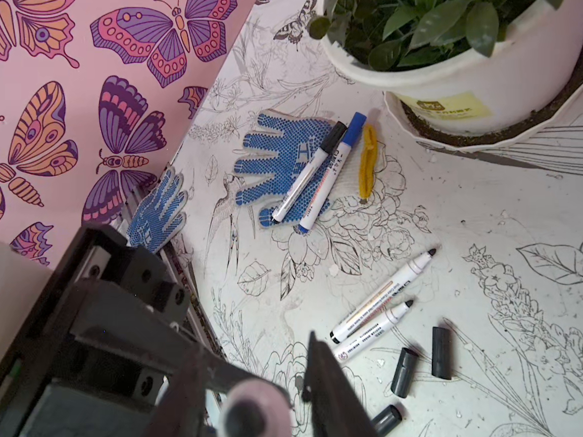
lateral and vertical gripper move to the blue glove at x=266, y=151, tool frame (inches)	right by 0.9, down by 4.3
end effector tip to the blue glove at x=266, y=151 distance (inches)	15.4
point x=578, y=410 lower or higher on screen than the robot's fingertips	lower
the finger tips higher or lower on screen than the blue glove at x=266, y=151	lower
